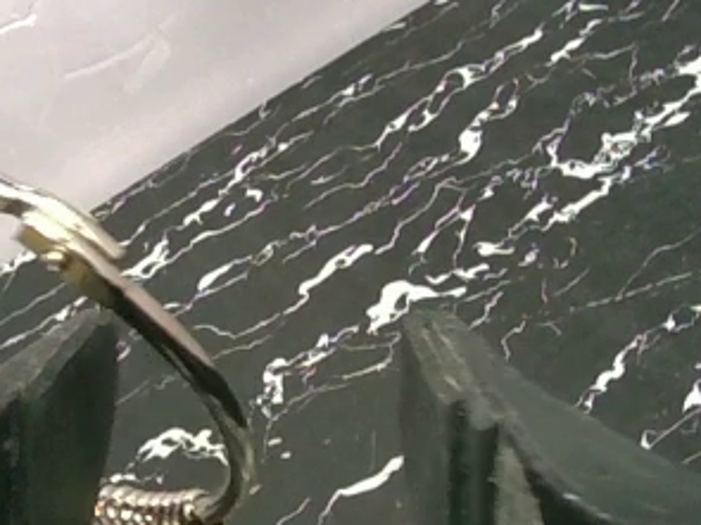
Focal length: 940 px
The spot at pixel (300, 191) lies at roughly 0.633 m from the camera.
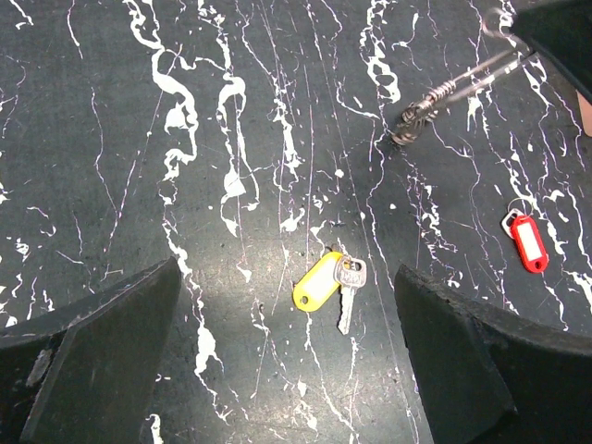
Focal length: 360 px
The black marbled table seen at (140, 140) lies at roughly 0.245 m from the camera.
